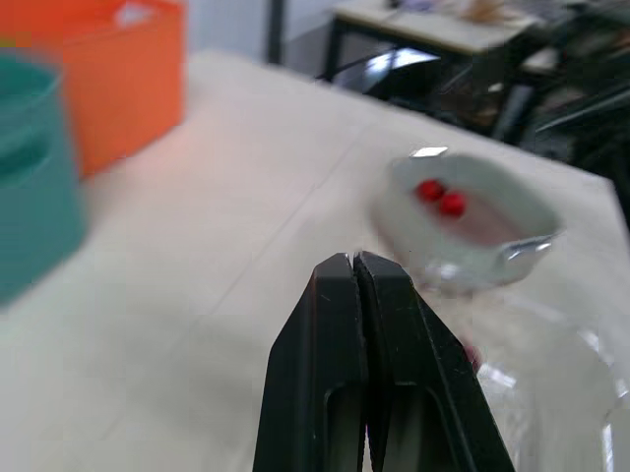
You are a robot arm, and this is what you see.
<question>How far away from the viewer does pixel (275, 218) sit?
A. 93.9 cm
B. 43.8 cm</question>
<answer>B</answer>
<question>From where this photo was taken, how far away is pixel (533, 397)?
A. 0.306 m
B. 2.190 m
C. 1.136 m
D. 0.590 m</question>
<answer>A</answer>
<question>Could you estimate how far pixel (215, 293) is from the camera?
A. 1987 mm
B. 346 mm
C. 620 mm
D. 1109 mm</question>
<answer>B</answer>
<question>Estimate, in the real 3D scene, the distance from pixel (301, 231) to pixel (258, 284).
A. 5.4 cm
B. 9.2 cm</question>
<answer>B</answer>
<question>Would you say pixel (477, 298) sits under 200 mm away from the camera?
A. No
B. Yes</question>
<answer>A</answer>
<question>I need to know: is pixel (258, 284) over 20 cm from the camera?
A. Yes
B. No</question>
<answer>A</answer>
